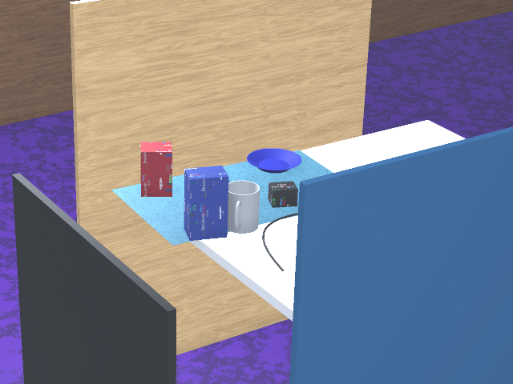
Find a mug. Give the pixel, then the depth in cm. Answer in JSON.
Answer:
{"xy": [243, 206], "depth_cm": 307.7}

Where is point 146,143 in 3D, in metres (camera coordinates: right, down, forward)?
(-0.287, -0.126, 3.276)

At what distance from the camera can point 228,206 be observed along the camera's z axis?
10.144 ft

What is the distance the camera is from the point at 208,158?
382.6cm

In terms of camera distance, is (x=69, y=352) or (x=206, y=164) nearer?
(x=69, y=352)

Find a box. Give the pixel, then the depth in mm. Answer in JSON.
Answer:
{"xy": [283, 194], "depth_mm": 3235}

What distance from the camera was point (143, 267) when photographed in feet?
12.618

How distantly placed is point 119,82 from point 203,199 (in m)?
0.667

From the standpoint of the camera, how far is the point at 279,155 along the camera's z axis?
3.526 m

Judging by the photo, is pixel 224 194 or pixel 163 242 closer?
pixel 224 194

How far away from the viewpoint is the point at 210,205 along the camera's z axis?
3037mm

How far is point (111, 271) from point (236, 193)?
53.2 cm

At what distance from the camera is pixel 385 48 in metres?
6.921

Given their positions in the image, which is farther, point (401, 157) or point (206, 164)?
point (206, 164)

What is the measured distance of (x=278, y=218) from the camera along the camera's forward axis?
10.427 feet

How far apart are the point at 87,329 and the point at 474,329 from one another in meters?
0.955

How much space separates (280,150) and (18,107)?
2535 millimetres

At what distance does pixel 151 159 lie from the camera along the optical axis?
3236 mm

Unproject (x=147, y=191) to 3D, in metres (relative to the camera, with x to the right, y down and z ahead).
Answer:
(-0.283, -0.001, 3.275)
